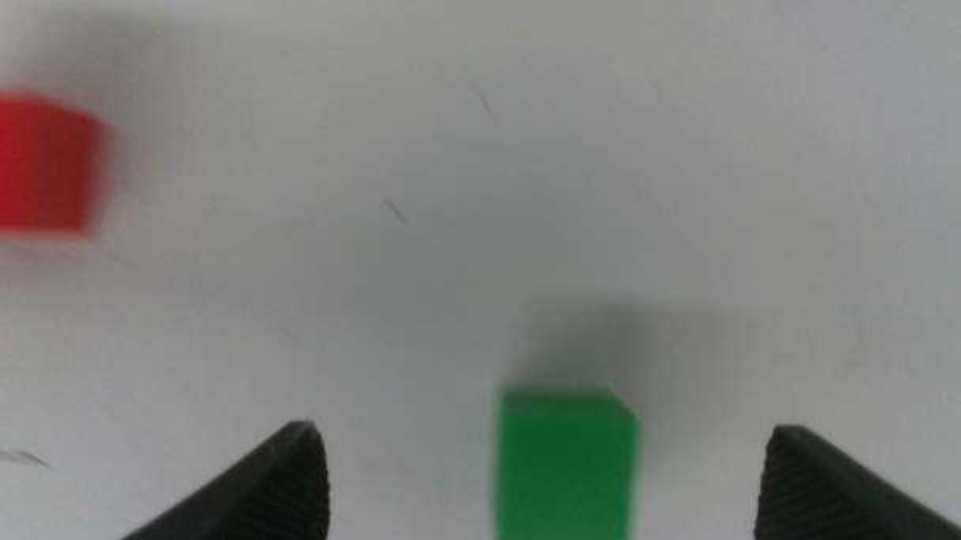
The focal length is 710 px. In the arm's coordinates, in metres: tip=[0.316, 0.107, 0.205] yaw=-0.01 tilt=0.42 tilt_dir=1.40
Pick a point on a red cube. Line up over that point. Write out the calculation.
Red cube: pixel (51, 135)
Spot straight below the gripper: (491, 392)
Error right in the picture ~ -0.165 m
Error up in the picture ~ 0.097 m
Picture right, in the arm's axes = (cos(yaw), sin(yaw)) = (cos(-0.01), sin(-0.01)) = (1.000, -0.010)
Picture up, in the arm's axes = (-sin(yaw), cos(yaw)) = (0.010, 1.000)
Move = error right * picture right + error up * picture up = -0.165 * (1.000, -0.010) + 0.097 * (0.010, 1.000) = (-0.164, 0.099) m
New position = tip + move = (0.316, 0.107) + (-0.164, 0.099) = (0.152, 0.206) m
Distance to move = sqrt((-0.164)**2 + 0.099**2) = 0.192 m
Lined up to begin with (within 0.02 m)? 0.192 >= 0.02, so no
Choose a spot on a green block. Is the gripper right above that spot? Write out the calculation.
Green block: pixel (566, 431)
Spot straight below the gripper: (491, 392)
Error right in the picture ~ 0.024 m
Error up in the picture ~ -0.010 m
Picture right, in the arm's axes = (cos(yaw), sin(yaw)) = (cos(-0.01), sin(-0.01)) = (1.000, -0.010)
Picture up, in the arm's axes = (-sin(yaw), cos(yaw)) = (0.010, 1.000)
Move = error right * picture right + error up * picture up = 0.024 * (1.000, -0.010) + (-0.010) * (0.010, 1.000) = (0.024, -0.010) m
New position = tip + move = (0.316, 0.107) + (0.024, -0.010) = (0.340, 0.097) m
Distance to move = sqrt(0.024**2 + (-0.010)**2) = 0.026 m
Lined up (within 0.02 m)? 0.026 >= 0.02, so no
